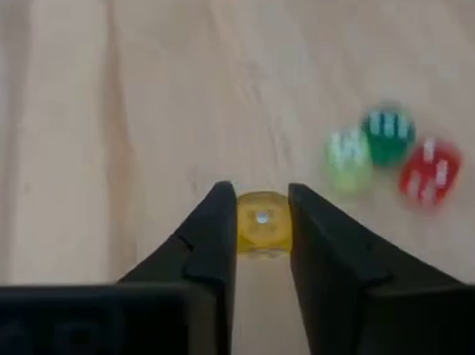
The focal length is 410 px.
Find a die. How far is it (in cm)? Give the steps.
Location: (431, 168)
Edge pixels: (415, 200), (445, 142)
Size in pixels = √((445 - 415)² + (200 - 142)²) = 65 px
True size ≈ 2.0 cm
Distance from the camera = focal length · true size / size in pixels = 410 · 2.0 / 65 = 12.6 cm
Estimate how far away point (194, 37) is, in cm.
18.6
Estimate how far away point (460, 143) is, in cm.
13.6
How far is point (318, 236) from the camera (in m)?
0.08
